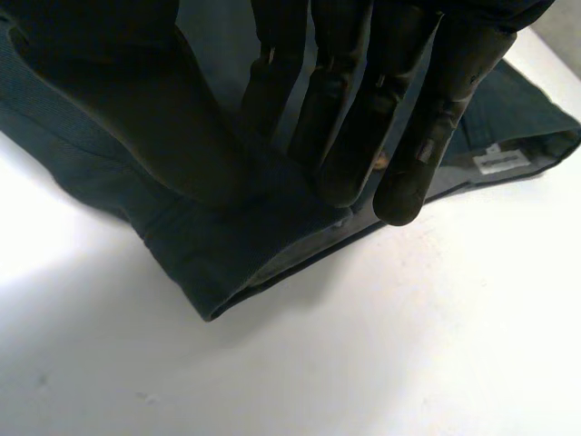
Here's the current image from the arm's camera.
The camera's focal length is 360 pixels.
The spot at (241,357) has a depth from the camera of 14.0 centimeters.
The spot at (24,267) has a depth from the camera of 12.6 centimeters.
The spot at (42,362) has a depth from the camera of 11.6 centimeters.
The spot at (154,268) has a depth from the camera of 14.3 centimeters.
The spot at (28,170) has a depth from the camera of 14.2 centimeters.
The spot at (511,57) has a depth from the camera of 49.7 centimeters.
